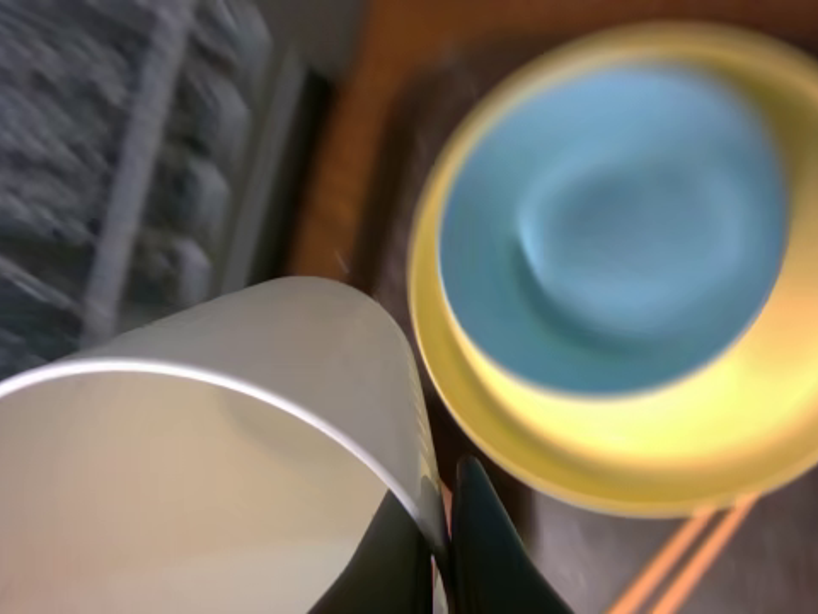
The light blue bowl located at (614, 236) is how far from the camera? (Unit: cm) Format: JSON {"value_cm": 23.5}
Tell me how wide the light blue bowl located at (614, 236) is. (Unit: cm) Format: JSON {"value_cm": 13.2}
